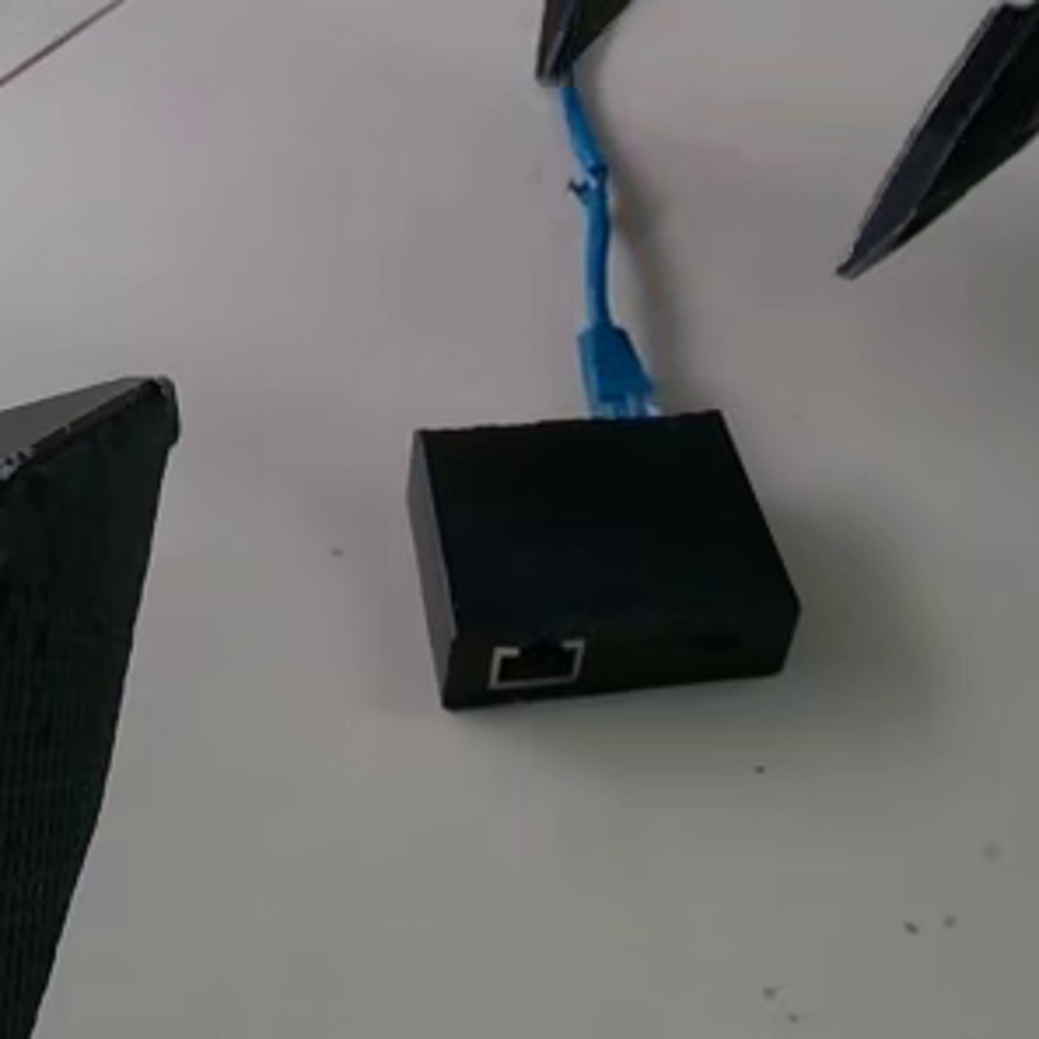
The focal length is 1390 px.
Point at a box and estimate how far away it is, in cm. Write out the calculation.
Position in the image: (596, 554)
Edge pixels: (589, 420), (618, 691)
Apparent size = √((618 − 589)² + (691 − 420)²) = 273 px
True size ≈ 4.6 cm
Depth = focal length × true size ÷ apparent size = 1390 × 4.6 ÷ 273 = 23.4 cm
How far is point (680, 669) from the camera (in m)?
0.221
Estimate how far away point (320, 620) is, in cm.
22.9
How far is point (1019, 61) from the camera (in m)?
0.220
